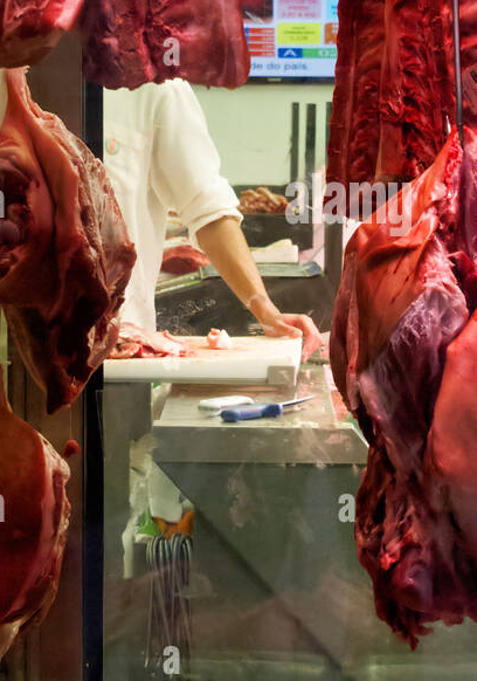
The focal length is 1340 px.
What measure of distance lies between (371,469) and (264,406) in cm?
79

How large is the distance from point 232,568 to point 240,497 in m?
0.16

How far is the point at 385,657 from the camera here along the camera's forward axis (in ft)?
9.98

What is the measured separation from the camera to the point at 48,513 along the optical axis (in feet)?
8.12

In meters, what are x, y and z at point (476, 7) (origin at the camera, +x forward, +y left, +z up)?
(2.17, -0.39, 0.55)

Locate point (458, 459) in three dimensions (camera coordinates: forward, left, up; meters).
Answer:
(2.00, -0.33, -0.18)

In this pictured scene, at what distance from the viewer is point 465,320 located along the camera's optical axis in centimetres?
202

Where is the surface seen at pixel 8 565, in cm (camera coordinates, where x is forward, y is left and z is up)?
(248, 41, -40)

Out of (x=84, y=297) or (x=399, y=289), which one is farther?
(x=84, y=297)

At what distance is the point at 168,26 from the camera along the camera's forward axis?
82.8 inches

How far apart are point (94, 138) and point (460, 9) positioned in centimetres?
105

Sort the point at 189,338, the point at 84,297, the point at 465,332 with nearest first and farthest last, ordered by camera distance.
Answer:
the point at 465,332, the point at 84,297, the point at 189,338

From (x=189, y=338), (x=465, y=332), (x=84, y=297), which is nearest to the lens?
(x=465, y=332)

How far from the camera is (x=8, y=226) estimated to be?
7.71ft

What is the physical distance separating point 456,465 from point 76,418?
4.09 feet

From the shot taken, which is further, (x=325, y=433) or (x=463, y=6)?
(x=325, y=433)

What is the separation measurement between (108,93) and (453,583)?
4.60 ft

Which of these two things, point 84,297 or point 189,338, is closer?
point 84,297

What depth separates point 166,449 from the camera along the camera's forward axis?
3.03m

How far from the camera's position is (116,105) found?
2.92 m

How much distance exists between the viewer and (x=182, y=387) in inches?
116

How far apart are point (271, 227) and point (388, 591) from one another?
2.98ft

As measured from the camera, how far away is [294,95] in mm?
2692
